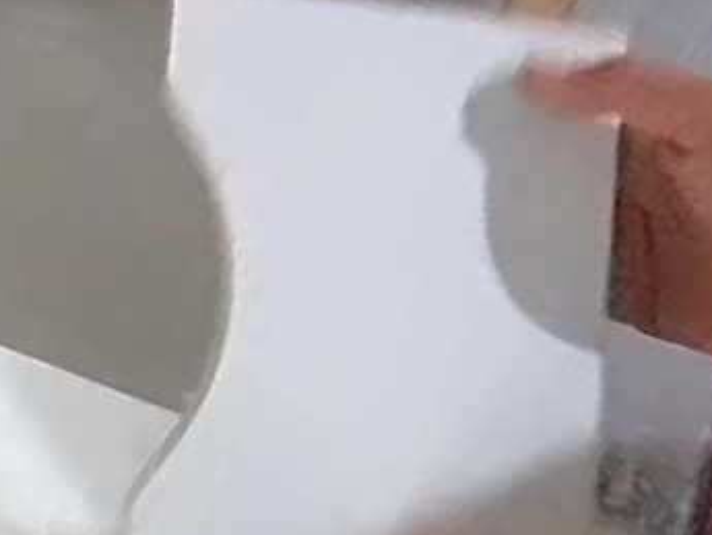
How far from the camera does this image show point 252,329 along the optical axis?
36.2cm

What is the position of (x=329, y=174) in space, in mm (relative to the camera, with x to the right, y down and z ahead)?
(-9, -29, 362)

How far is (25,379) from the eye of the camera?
21.48 inches

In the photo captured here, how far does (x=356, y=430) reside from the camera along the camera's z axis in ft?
1.198

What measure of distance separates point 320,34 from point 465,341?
10.5 cm

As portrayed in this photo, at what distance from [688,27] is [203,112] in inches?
16.00

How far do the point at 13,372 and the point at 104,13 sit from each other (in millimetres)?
223

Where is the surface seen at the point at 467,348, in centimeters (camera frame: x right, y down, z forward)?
(3.4, 2.5, 37.0)

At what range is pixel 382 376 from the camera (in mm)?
368

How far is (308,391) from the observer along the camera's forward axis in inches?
14.37

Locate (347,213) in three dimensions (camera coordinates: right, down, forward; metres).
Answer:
(-0.003, -0.017, 0.363)

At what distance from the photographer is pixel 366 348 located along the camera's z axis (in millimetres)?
368

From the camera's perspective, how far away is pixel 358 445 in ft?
1.198

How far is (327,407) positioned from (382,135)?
0.284 ft

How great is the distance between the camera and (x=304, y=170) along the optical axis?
0.361 metres

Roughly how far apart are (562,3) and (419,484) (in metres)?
0.386

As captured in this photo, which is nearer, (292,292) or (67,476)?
(292,292)

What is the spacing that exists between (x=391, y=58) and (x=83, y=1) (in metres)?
0.345

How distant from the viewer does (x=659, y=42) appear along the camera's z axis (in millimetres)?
679
